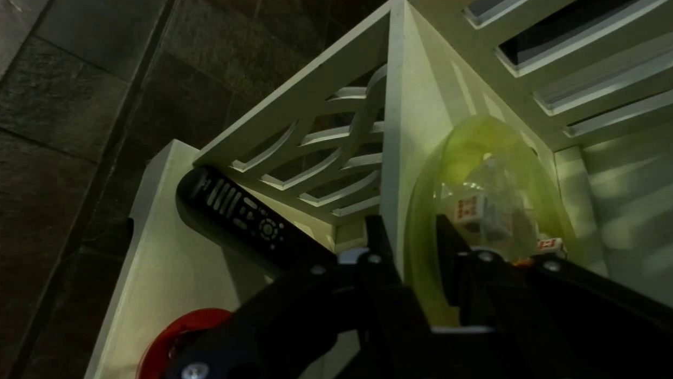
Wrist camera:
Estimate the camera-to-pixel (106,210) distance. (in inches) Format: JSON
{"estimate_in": 17.7}

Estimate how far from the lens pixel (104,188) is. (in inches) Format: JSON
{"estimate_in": 18.0}

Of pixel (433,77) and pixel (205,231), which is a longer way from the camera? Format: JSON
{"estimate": "pixel (205,231)"}

